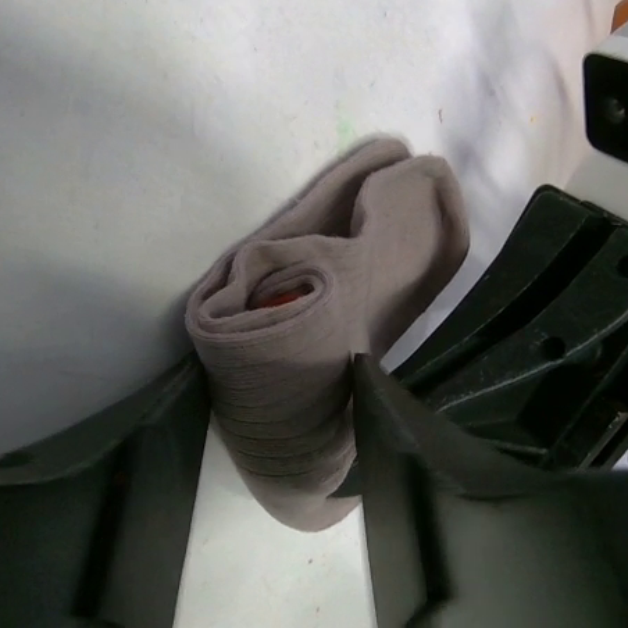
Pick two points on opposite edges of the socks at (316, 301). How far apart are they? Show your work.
Real size ~ 12.4 cm
Opposite edges: (240, 476), (389, 136)
Size in pixels = sqrt((389 - 240)**2 + (476 - 136)**2) = 371 px
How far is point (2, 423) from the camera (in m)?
0.114
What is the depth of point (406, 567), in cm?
7.3
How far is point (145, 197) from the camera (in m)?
0.124
